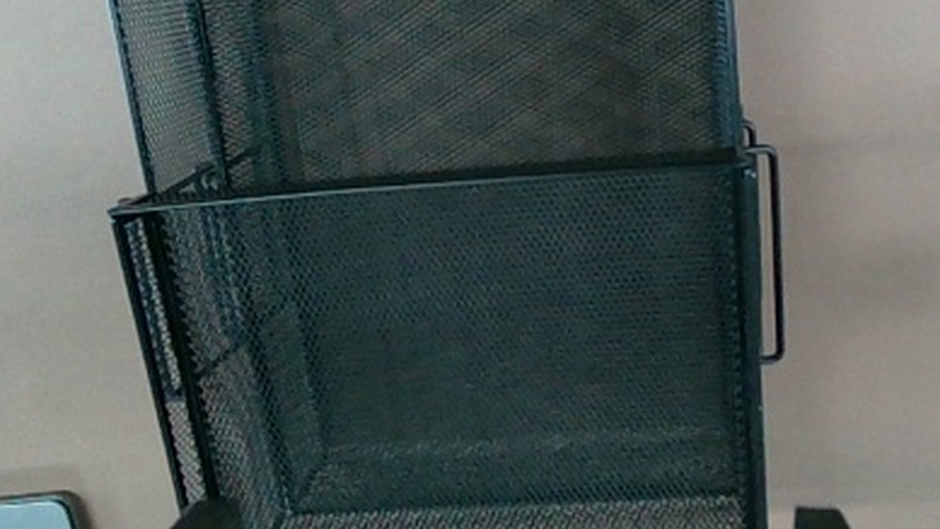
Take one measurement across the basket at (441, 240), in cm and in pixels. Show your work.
Actual size ≈ 25.2 cm
Edge pixels: (121, 250), (760, 216)
Apparent size = sqrt((760 - 121)^2 + (250 - 216)^2) = 640 px
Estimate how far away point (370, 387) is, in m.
0.534
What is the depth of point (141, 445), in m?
0.558
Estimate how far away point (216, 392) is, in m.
0.421
